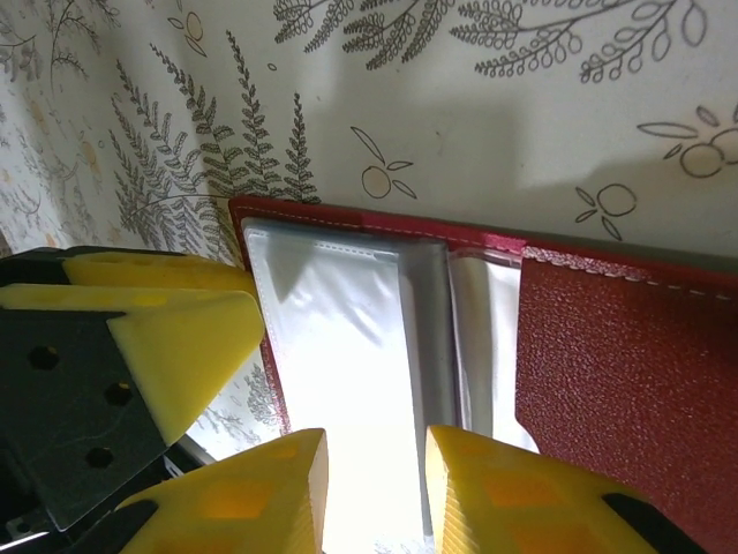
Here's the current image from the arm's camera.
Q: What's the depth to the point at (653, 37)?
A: Maybe 6.3 cm.
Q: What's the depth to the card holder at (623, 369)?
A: Maybe 8.0 cm.
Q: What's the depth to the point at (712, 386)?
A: Maybe 7.1 cm.
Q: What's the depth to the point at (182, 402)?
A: Maybe 11.3 cm.
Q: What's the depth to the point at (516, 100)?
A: Maybe 7.8 cm.
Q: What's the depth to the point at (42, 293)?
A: Maybe 11.1 cm.
